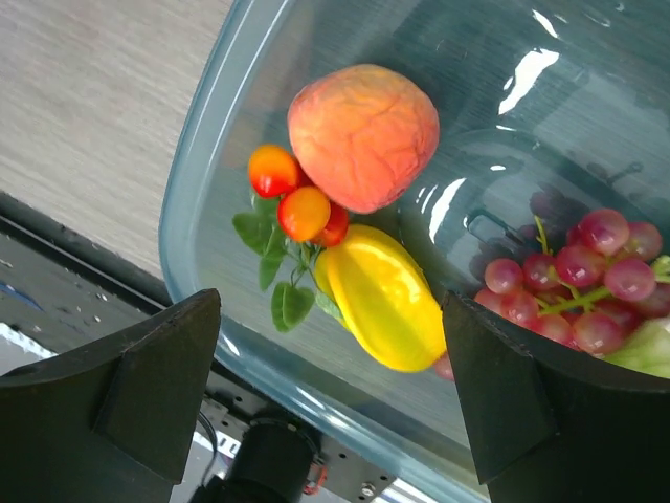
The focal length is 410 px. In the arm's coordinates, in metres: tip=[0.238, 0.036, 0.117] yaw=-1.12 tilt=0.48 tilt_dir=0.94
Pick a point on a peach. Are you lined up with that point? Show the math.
Peach: pixel (363, 128)
Where the gripper would land: (375, 203)
Gap right in the image ≈ 0.002 m
Gap up in the image ≈ 0.054 m
Image right, in the arm's axes = (cos(yaw), sin(yaw)) = (cos(-1.12), sin(-1.12)) = (0.436, -0.900)
Image up, in the arm's axes = (-sin(yaw), cos(yaw)) = (0.900, 0.436)
Move = gap right × image right + gap up × image up = 0.002 × (0.436, -0.900) + 0.054 × (0.900, 0.436) = (0.049, 0.022) m
Goal = tip + move = (0.238, 0.036) + (0.049, 0.022) = (0.287, 0.058) m
Distance to move = √(0.049² + 0.022²) = 0.054 m
Lined up (within 0.02 m)? 0.054 ≥ 0.02, so no
